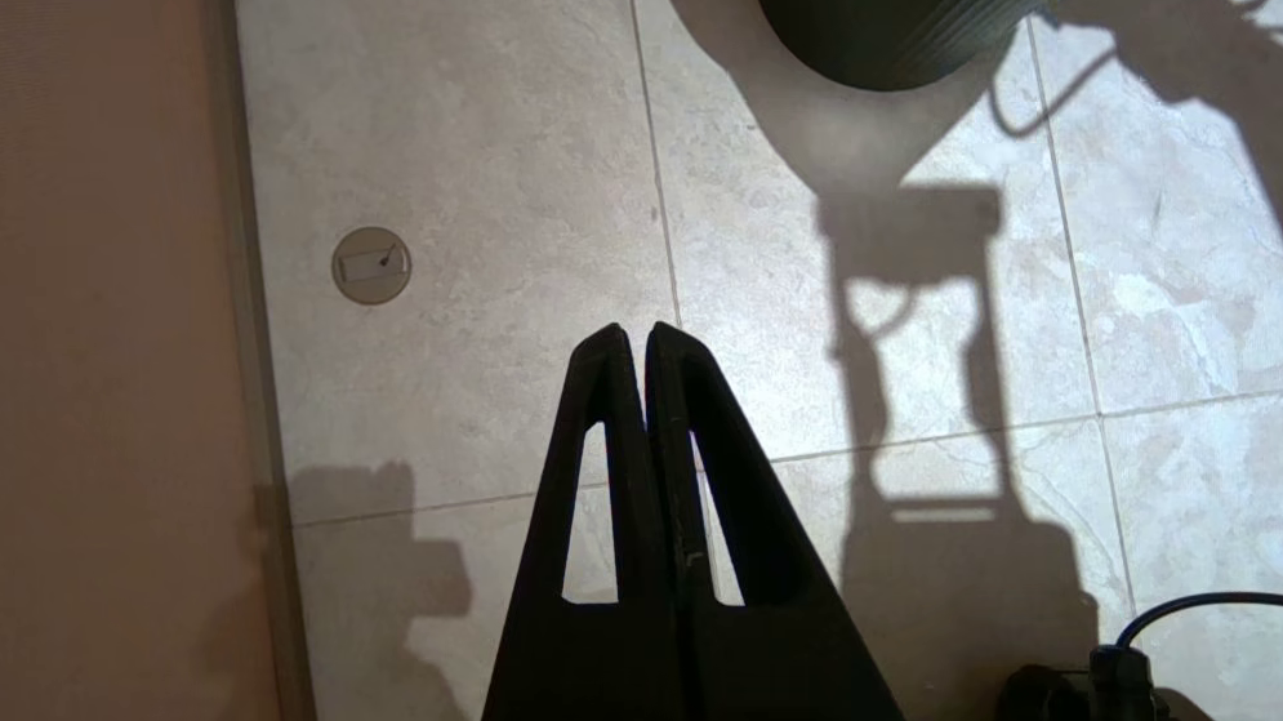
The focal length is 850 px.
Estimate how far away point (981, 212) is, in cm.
63.8
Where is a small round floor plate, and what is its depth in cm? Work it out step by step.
Location: (370, 256)
Opposite edges: (332, 266), (410, 266)
Apparent size = 410 - 332 = 78 px
Physical size ≈ 5.8 cm
Depth = focal length × physical size / apparent size = 850 × 5.8 / 78 = 63.2 cm
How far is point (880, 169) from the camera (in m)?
0.64
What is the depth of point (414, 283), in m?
0.63
